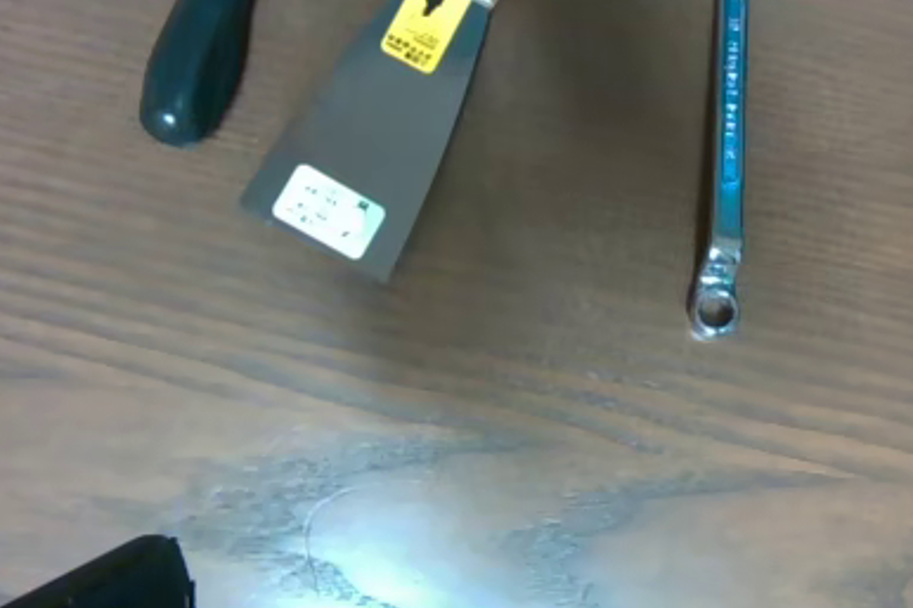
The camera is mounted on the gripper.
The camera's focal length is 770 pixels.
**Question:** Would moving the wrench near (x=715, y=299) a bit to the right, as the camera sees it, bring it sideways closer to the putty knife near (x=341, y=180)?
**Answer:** No.

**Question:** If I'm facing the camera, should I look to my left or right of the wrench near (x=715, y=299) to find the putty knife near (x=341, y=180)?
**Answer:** Right.

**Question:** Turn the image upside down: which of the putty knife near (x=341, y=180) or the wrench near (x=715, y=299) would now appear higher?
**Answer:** The wrench.

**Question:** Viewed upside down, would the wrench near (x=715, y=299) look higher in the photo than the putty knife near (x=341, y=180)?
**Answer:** Yes.

